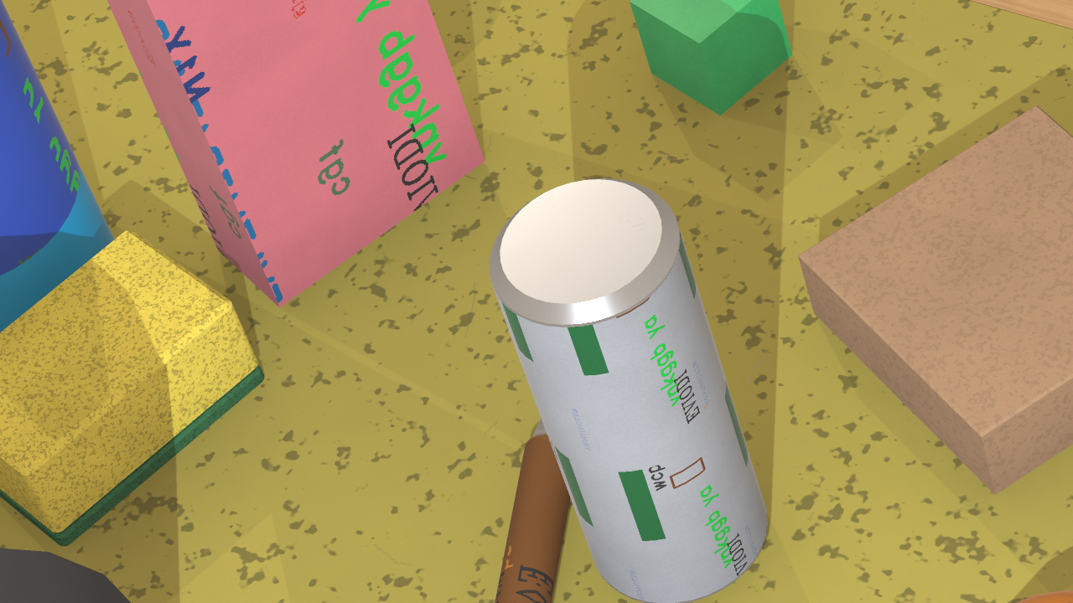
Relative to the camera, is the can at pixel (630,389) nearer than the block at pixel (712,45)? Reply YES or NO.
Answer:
YES.
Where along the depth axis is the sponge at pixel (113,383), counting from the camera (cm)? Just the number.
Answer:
116.7
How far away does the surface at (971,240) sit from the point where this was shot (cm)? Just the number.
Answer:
113.6
